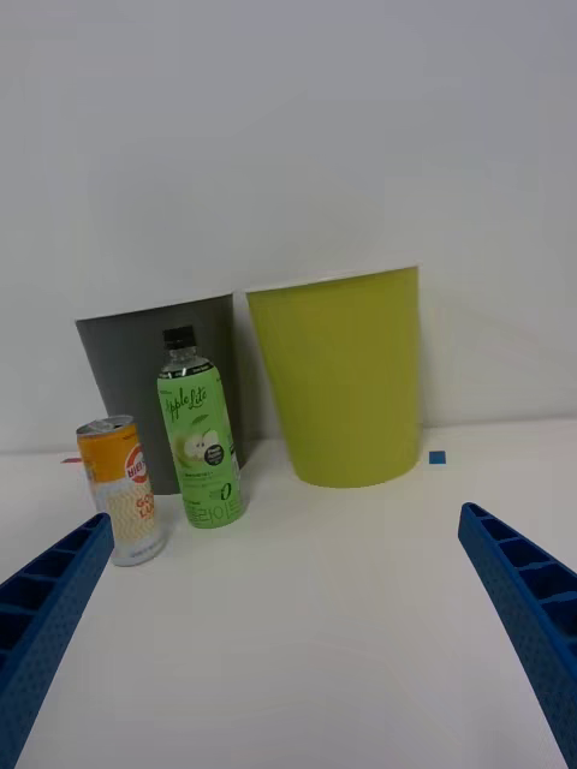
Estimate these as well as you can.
Which object is longer along its longest side, the green-labelled bottle or the slim orange-yellow can?

I think the green-labelled bottle.

What would you say the width of the slim orange-yellow can is, in millimeters?

Maybe 50mm.

the green-labelled bottle how wide
I need it in millimeters.

It's about 62mm across.

